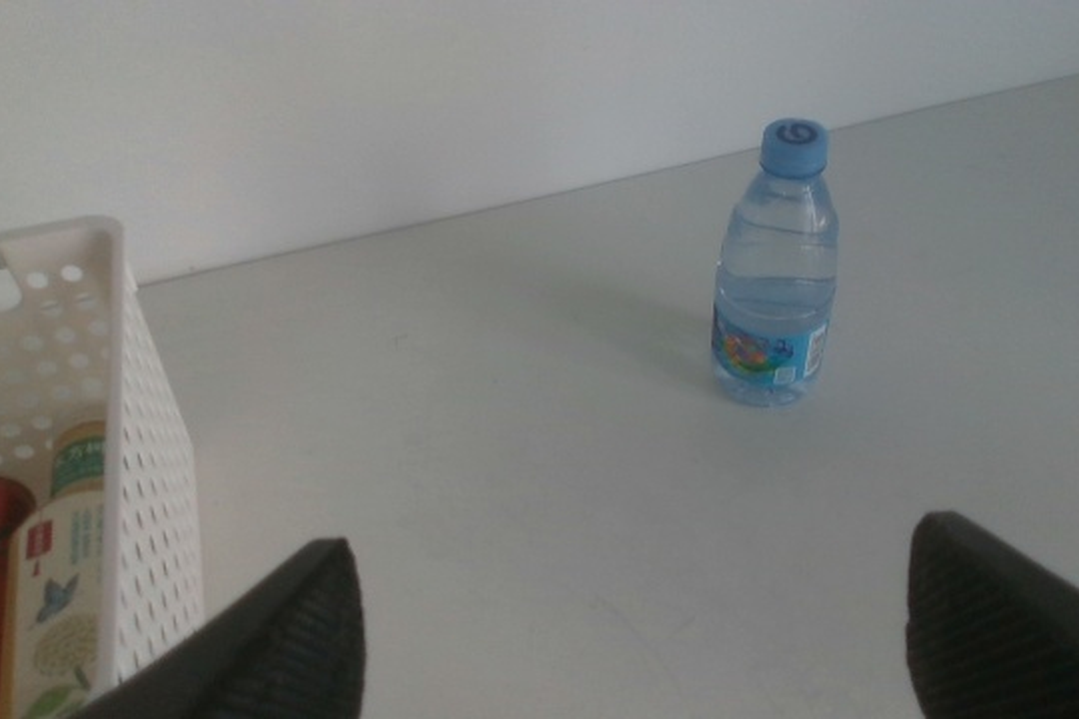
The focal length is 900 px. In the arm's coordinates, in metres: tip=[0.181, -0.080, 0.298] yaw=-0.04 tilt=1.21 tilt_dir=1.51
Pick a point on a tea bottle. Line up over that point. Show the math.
Tea bottle: at (66, 560)
Where the gripper would land: below the picture
Error right in the picture ≈ -0.229 m
Error up in the picture ≈ 0.164 m
Picture right, in the arm's axes = (cos(yaw), sin(yaw)) = (cos(-0.04), sin(-0.04)) = (0.999, -0.040)
Picture up, in the arm's axes = (-sin(yaw), cos(yaw)) = (0.040, 0.999)
Move = error right × picture right + error up × picture up = -0.229 × (0.999, -0.040) + 0.164 × (0.040, 0.999) = (-0.222, 0.173) m
New position = tip + move = (0.181, -0.080) + (-0.222, 0.173) = (-0.041, 0.093) m
Length of the move = √((-0.222)² + 0.173²) = 0.281 m
Lined up to begin with (within 0.02 m)? 0.281 ≥ 0.02, so no
